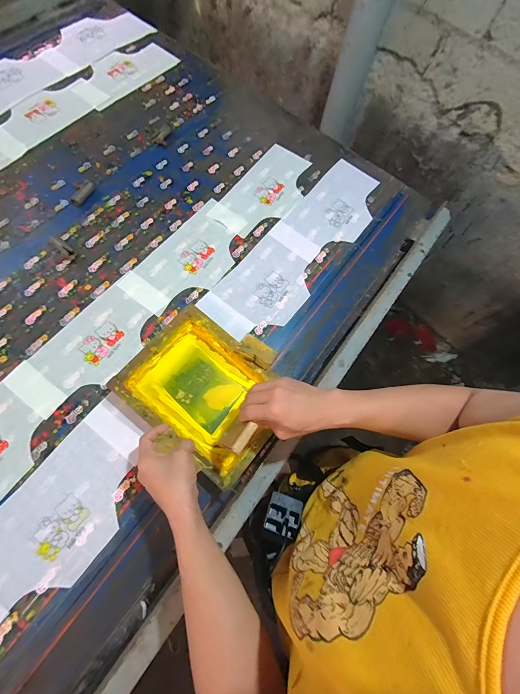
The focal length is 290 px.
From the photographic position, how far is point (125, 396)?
1.598 ft

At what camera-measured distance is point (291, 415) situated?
0.395 m

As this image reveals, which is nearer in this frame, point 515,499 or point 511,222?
point 515,499

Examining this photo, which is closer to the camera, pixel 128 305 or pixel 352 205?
pixel 128 305

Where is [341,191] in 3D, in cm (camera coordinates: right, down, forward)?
(20.3, -38.7, 72.9)

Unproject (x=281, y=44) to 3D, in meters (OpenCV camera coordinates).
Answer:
(0.085, -1.217, 1.179)

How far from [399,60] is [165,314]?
1122 millimetres

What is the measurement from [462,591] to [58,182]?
0.939m

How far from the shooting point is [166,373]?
54.4 cm

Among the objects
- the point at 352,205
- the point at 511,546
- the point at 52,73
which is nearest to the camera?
the point at 511,546

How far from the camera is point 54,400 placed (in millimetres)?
515

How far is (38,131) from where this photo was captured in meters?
0.724

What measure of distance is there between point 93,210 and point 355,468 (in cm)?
74.4

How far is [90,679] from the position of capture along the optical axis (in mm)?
447

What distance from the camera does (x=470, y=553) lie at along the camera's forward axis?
20.8cm

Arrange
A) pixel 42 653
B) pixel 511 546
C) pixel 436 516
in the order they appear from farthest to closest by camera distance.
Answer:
pixel 42 653, pixel 436 516, pixel 511 546

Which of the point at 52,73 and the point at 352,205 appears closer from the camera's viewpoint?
the point at 352,205

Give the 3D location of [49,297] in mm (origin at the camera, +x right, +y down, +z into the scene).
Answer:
(-419, -99, 583)

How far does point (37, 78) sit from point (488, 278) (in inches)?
64.78

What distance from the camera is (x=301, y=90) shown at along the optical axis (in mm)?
1271

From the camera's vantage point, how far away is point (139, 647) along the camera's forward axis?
422 millimetres

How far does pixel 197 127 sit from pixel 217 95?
140mm

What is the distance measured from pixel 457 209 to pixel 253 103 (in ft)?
2.742
